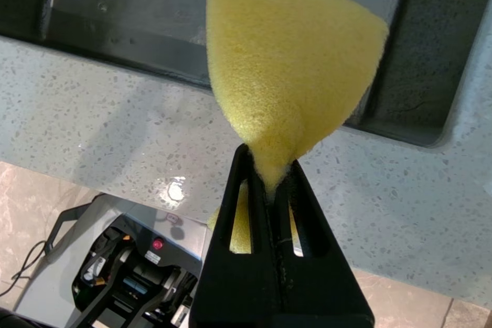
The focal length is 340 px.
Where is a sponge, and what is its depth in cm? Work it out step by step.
Pixel: (297, 38)
Opposite edges: (212, 85), (368, 85)
Size in the image = 368 - 212 = 156 px
True size ≈ 5.4 cm
Depth = focal length · true size / size in the image = 340 · 5.4 / 156 = 11.8 cm
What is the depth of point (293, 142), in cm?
11.6
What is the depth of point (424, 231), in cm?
25.2
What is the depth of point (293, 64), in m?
0.115
